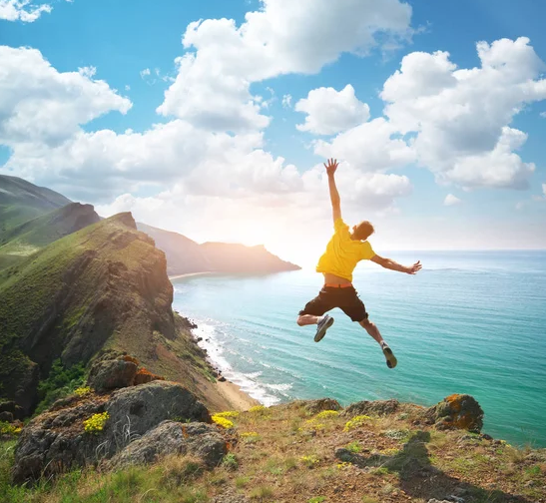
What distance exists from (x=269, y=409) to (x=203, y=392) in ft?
100

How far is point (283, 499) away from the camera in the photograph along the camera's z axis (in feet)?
17.9

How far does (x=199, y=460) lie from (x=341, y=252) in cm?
495

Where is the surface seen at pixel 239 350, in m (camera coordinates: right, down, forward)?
(-6.96, 20.54, 69.99)

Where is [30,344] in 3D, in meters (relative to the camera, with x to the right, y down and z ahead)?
(-33.89, 13.12, 47.70)

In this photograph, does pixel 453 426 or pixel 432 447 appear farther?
pixel 453 426

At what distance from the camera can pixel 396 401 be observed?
10.9 meters

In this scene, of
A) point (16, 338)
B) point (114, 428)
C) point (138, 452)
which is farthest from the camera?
point (16, 338)

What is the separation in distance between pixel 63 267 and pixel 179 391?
62618 millimetres

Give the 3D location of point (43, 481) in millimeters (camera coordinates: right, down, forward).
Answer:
(-4459, 4481, 6598)

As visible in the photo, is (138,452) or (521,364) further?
(521,364)

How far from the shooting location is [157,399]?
9.04 m

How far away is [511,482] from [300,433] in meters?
4.86

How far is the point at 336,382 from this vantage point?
5082 centimetres

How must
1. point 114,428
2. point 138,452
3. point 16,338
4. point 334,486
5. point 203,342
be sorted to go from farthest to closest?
point 203,342 > point 16,338 > point 114,428 > point 138,452 > point 334,486

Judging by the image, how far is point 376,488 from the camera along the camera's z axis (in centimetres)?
568

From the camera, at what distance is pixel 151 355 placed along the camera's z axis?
153 ft

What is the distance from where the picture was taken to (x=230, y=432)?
8.96 m

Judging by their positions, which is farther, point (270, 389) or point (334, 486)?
point (270, 389)

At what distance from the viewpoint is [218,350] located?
7094 cm

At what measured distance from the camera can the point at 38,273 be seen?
6150cm

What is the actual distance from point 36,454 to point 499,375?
5958cm

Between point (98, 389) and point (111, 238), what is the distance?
72.8 m
